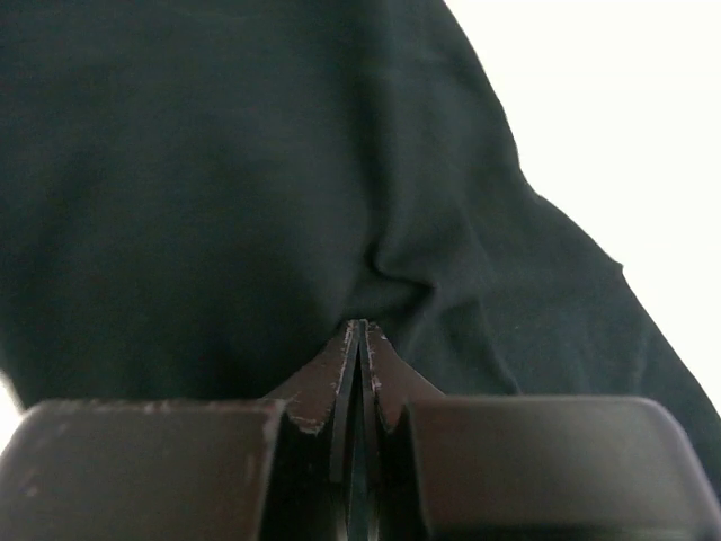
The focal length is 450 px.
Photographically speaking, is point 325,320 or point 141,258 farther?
point 325,320

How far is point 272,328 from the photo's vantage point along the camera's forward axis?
143 mm

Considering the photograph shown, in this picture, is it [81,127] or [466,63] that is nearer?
[81,127]

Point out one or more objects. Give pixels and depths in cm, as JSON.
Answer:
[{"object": "black cloth", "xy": [282, 169], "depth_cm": 14.1}]

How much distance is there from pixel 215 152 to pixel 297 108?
31 millimetres

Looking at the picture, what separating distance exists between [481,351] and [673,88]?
161mm

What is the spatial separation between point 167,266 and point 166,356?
0.089 ft

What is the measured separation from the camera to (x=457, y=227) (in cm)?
16.8

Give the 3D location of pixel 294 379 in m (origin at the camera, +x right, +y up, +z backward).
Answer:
(-0.013, -0.023, -0.093)

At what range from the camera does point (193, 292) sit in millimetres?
134

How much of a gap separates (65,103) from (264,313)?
80 millimetres

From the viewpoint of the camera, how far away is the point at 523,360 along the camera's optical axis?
0.633ft

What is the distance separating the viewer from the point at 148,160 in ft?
0.418

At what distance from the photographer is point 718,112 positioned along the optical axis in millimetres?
232

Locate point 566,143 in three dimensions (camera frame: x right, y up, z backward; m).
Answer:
(0.088, 0.052, -0.184)

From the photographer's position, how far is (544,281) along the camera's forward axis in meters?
0.191

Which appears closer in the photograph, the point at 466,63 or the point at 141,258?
the point at 141,258

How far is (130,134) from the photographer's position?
125 mm
